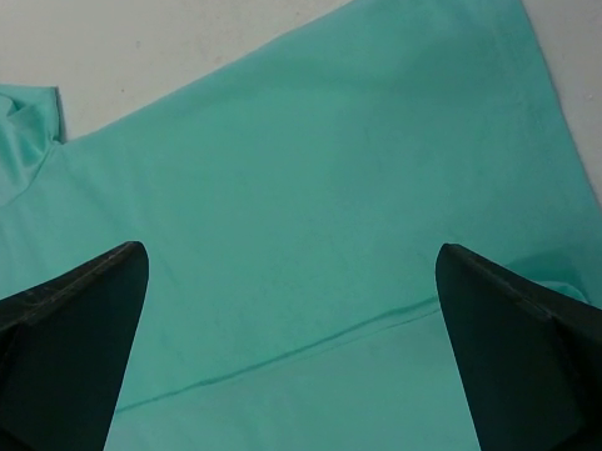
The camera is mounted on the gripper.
The lateral offset of the teal cloth at (307, 161) from the gripper fingertips is 0.013 m to the right.
